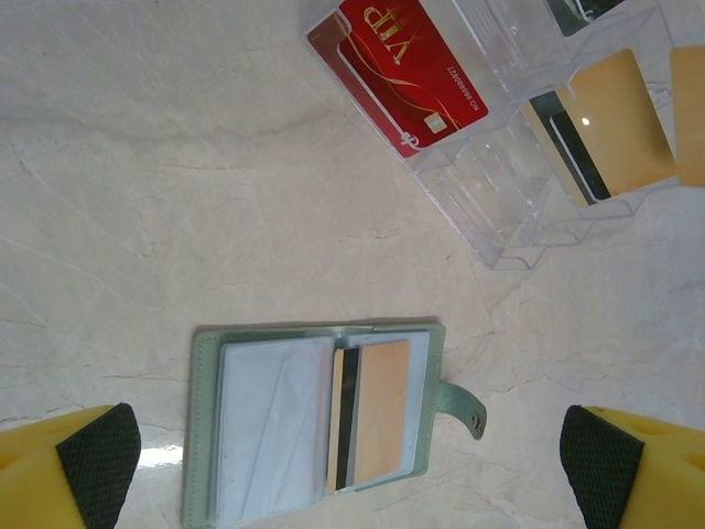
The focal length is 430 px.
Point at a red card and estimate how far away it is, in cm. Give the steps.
Location: (382, 46)
Endpoints: (358, 102), (441, 37)
Apparent size = sqrt((441 - 358)^2 + (102 - 37)^2) = 105 px
Real size: about 5.3 cm
Distance from the camera = focal length * real size / apparent size = 430 * 5.3 / 105 = 21.7 cm
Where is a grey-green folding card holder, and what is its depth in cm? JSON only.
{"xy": [444, 397], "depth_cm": 29.4}
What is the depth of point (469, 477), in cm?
32.7
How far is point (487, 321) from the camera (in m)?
0.313
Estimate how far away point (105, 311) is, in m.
0.186
